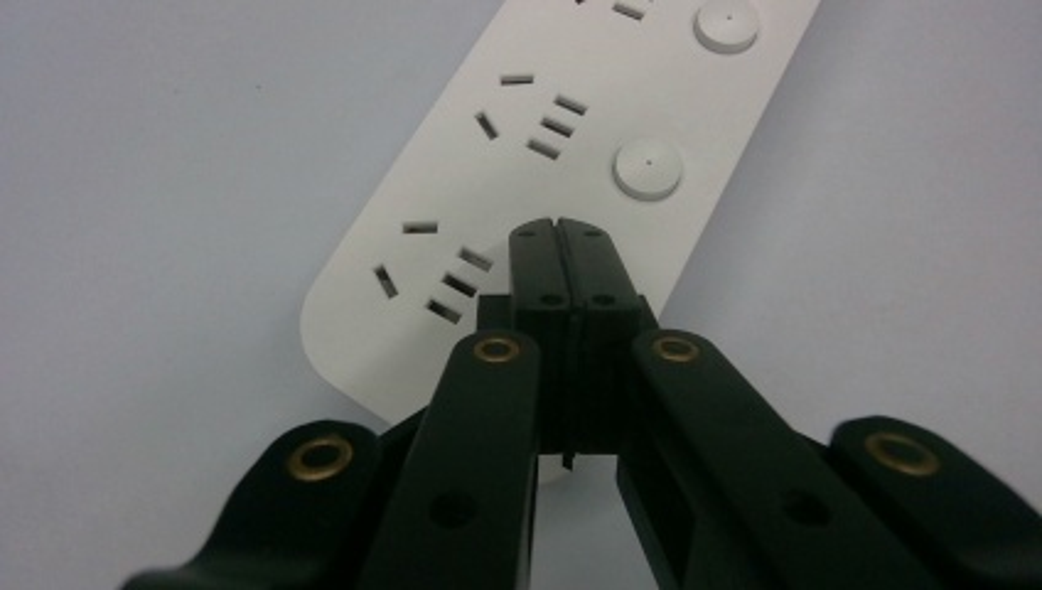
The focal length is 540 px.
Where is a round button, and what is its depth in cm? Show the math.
Position in the image: (647, 170)
Edge pixels: (613, 169), (681, 169)
Apparent size = 681 - 613 = 68 px
Physical size ≈ 1.5 cm
Depth = focal length × physical size / apparent size = 540 × 1.5 / 68 = 11.9 cm
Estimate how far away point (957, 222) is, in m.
0.140
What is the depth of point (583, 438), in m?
0.088
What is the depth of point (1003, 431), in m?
0.125
